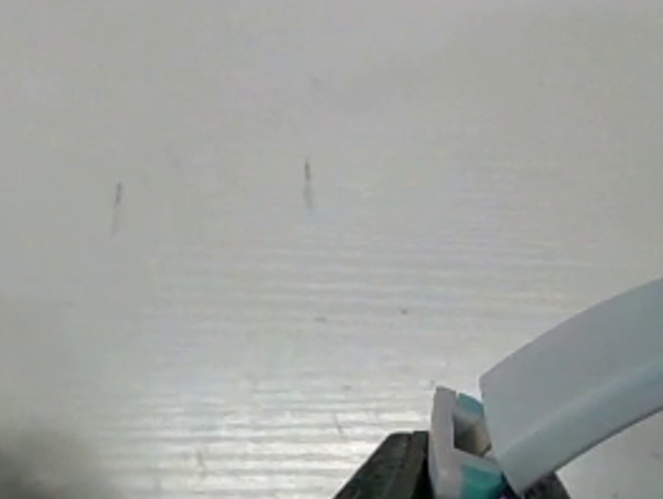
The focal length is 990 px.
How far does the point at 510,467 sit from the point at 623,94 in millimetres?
210

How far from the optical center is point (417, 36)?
1.053 feet

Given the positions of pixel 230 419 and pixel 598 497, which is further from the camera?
pixel 230 419

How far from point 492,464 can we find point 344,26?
23.4 centimetres

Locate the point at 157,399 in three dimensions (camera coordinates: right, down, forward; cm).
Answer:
(-5.4, 4.8, 32.4)

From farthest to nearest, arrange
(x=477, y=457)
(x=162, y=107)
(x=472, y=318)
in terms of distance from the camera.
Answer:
(x=162, y=107)
(x=472, y=318)
(x=477, y=457)

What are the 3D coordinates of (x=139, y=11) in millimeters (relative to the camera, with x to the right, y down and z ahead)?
(-61, -77, 351)

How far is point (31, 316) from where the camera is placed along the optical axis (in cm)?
34.2

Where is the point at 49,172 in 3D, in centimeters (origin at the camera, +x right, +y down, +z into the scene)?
(-9.1, -2.4, 35.0)

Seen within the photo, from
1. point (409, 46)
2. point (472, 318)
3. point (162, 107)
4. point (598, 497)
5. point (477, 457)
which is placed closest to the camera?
point (477, 457)

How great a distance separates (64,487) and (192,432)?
0.153ft

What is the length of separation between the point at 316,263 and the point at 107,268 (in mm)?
70

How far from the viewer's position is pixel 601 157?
0.296m

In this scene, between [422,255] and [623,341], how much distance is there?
19.4 cm

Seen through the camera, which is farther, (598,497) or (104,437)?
(104,437)

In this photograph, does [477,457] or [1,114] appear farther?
[1,114]

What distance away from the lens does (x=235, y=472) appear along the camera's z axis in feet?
1.024

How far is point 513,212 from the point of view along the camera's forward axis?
11.86 inches

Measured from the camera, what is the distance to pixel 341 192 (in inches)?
12.55

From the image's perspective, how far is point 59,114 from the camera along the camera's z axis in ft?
1.158

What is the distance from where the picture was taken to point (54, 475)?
0.330m

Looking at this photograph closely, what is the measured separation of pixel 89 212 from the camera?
34.3cm

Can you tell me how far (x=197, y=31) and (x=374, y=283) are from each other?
4.08 inches
